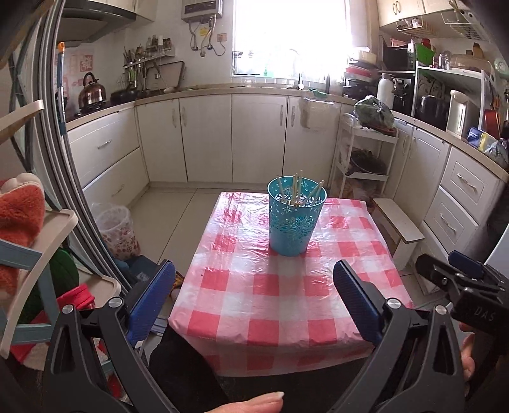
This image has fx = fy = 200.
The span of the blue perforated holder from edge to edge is 0.11 m.
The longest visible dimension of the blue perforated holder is 0.20 m.
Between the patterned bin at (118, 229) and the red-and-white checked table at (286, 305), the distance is 0.85 m.
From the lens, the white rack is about 1.12 m away.
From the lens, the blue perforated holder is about 0.39 m away.
